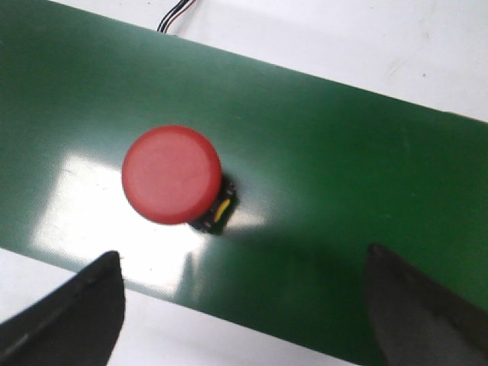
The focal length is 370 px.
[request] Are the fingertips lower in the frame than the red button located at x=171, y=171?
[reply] Yes
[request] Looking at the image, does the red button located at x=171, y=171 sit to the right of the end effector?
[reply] No
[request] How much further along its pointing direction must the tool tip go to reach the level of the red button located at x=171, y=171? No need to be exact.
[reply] 3 cm
